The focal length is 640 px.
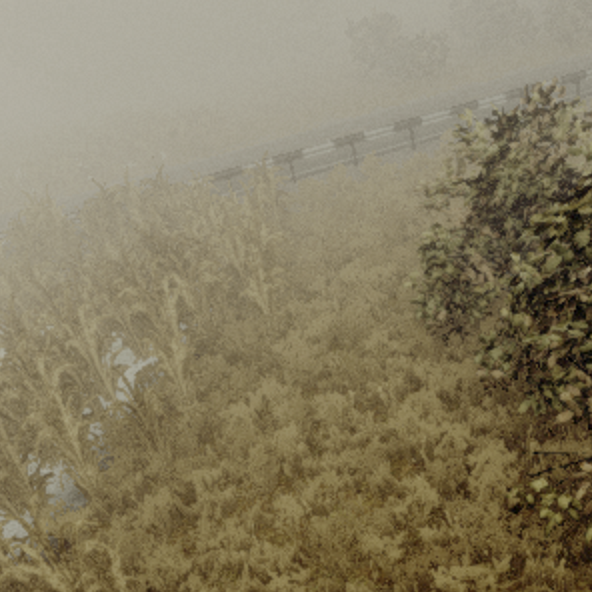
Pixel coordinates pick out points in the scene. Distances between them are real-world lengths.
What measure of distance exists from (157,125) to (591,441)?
1160 inches

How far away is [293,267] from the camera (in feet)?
44.2

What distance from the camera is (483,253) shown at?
8.99 metres

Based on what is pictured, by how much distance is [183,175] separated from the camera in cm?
2437

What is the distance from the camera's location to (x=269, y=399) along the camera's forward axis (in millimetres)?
8562

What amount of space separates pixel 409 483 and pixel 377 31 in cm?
3340

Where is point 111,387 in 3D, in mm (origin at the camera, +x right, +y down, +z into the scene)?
(-2981, 1539, 10500)

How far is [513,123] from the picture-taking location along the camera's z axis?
29.6 feet

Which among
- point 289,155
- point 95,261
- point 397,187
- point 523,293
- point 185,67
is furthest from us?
point 185,67

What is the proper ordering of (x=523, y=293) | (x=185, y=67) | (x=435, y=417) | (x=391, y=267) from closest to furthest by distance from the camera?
(x=523, y=293), (x=435, y=417), (x=391, y=267), (x=185, y=67)

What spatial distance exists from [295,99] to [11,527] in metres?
32.2

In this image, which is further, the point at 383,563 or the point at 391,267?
the point at 391,267

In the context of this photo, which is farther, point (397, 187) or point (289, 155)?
point (289, 155)

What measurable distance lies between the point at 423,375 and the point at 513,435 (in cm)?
166

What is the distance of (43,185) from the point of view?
28.6m

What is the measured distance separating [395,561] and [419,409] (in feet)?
6.90

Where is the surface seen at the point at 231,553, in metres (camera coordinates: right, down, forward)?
(-0.65, 2.67, 6.39)

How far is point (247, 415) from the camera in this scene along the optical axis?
839cm

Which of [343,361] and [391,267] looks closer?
[343,361]

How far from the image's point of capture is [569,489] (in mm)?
5943

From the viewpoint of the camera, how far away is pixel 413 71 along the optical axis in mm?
33731
